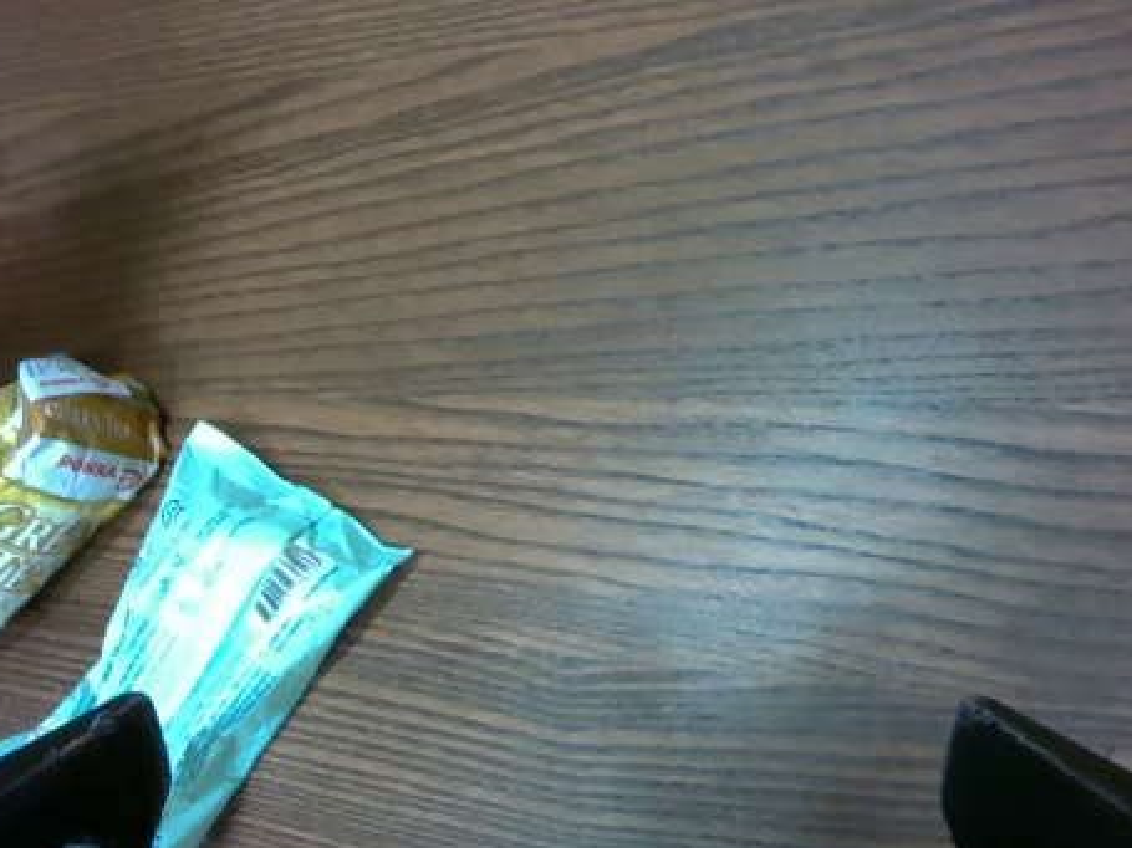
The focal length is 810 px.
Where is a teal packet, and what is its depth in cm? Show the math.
Pixel: (262, 568)
Endpoints: (112, 614), (280, 726)
Apparent span = sqrt((280 - 112)**2 + (726 - 614)**2) = 202 px
Physical span ~ 6.0 cm
Depth = focal length * physical span / apparent span = 810 * 6.0 / 202 = 24.1 cm
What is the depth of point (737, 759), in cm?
20.5
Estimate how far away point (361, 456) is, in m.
0.255
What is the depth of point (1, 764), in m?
0.074
